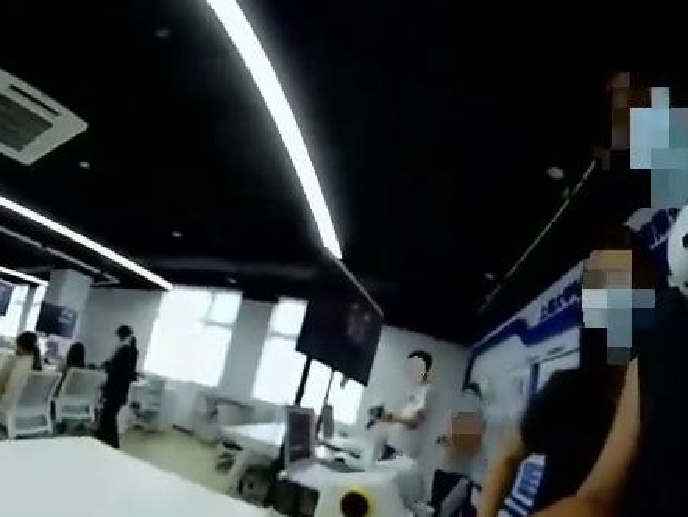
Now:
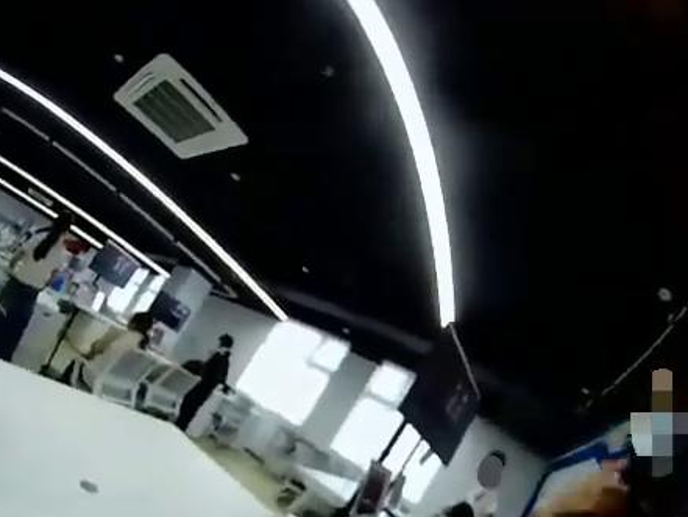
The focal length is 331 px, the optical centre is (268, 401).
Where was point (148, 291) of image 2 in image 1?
[33, 305]
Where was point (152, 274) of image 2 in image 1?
[32, 287]
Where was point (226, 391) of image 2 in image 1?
[136, 378]
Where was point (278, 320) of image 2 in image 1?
[165, 291]
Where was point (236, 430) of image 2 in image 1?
[157, 412]
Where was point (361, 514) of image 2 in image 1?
[295, 461]
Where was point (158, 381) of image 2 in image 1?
[62, 391]
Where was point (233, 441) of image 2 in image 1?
[158, 424]
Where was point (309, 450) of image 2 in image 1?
[232, 408]
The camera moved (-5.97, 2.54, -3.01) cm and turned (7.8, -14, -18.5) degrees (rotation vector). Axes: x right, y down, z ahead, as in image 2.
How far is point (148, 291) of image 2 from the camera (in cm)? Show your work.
In image 1: (33, 305)
Lens distortion: too large to triangulate
Depth by eye ≈ 544.1 cm
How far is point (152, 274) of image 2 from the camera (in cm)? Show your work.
In image 1: (32, 287)
Lens distortion: too large to triangulate
Depth by eye ≈ 544.8 cm
